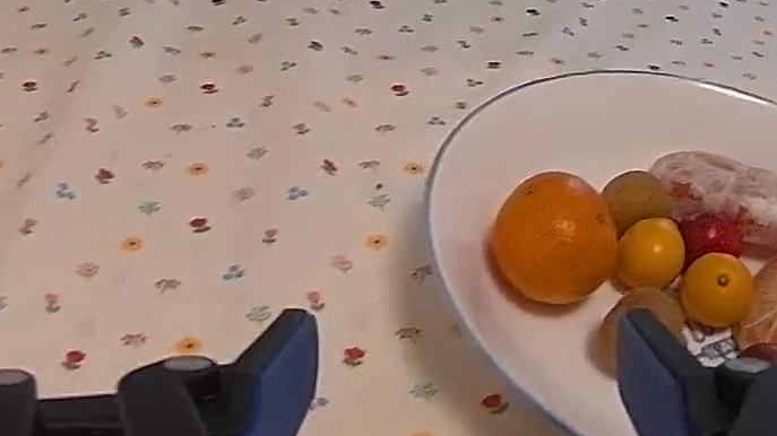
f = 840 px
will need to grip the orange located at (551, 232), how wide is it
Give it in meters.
0.041 m
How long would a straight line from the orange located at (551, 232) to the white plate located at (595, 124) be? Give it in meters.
0.084 m
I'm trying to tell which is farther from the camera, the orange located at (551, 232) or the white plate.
the white plate
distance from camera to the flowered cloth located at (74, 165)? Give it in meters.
0.294 m
